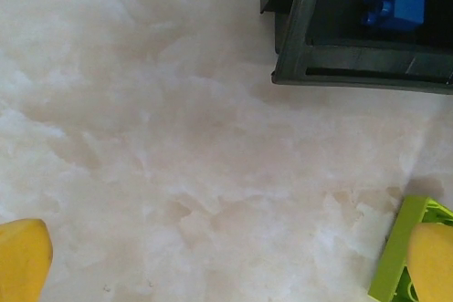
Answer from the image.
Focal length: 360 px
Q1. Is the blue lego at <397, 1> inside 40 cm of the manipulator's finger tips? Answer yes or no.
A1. Yes.

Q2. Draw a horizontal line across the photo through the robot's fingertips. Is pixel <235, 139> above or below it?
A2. Above.

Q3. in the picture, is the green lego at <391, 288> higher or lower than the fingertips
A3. Lower.

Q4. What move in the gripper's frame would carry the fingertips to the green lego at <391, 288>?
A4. Right 8.7 cm / down 9.8 cm / forward 6.0 cm.

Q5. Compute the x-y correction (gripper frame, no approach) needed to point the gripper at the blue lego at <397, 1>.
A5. Right 9.8 cm / up 3.7 cm.

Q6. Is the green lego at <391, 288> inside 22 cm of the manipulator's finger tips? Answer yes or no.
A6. Yes.

